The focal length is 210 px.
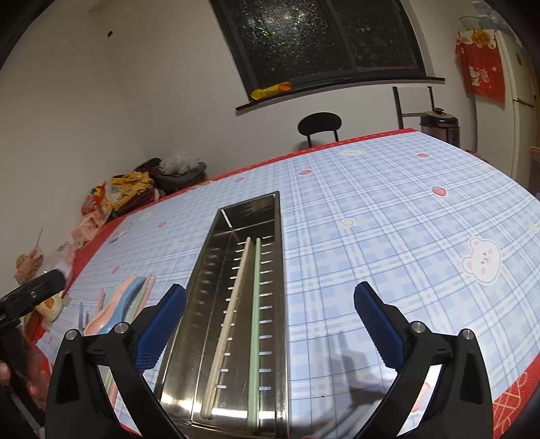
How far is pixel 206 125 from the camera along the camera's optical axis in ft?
3.880

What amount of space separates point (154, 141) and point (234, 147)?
593 mm

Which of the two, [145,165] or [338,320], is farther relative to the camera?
[145,165]

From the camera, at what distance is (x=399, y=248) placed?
18.6 cm

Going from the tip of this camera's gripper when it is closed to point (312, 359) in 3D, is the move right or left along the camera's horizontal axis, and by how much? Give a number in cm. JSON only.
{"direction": "right", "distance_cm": 3.2}

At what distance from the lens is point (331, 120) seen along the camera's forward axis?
951 millimetres

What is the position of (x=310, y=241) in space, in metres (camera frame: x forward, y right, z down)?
(0.245, 0.050, 0.021)

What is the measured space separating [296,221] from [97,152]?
123.2 centimetres

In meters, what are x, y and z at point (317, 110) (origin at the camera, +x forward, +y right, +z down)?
(1.116, 0.302, -0.701)

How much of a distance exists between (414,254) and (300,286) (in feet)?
0.404

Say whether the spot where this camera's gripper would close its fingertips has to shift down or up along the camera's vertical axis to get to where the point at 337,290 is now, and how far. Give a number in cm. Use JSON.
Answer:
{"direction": "down", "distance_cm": 2.4}

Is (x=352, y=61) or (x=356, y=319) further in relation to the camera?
(x=352, y=61)

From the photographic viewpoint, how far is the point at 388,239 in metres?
0.201

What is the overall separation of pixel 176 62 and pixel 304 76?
846 millimetres

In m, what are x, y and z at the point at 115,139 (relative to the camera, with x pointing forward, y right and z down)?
(0.989, -0.990, -0.550)

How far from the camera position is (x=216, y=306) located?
0.671 ft

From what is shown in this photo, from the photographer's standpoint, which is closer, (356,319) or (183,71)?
(356,319)

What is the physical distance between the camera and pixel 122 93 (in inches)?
39.50

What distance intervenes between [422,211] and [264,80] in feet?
4.252

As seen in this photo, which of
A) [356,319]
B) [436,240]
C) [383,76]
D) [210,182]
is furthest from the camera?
[383,76]

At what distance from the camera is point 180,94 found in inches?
41.94

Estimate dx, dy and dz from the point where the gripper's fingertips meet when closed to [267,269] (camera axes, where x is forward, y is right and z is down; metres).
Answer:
(0.099, -0.002, 0.014)

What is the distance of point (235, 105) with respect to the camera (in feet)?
3.679

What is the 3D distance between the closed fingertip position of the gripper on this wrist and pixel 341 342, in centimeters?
7.7

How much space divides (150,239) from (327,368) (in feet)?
1.407

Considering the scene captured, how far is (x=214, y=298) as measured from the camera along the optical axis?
0.212 m

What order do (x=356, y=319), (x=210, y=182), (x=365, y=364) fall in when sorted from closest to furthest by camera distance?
(x=365, y=364)
(x=356, y=319)
(x=210, y=182)
